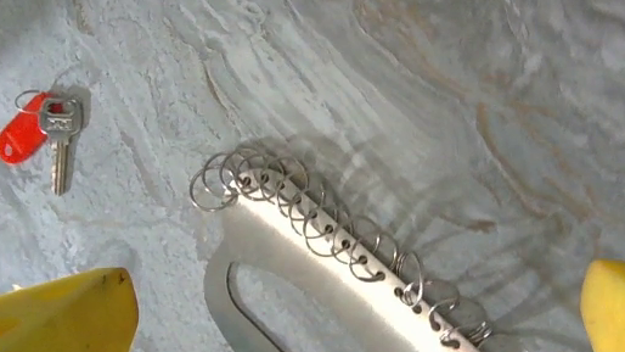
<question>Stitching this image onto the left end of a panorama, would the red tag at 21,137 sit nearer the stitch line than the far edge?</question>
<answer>no</answer>
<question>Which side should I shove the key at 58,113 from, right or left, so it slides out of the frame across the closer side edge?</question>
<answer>right</answer>
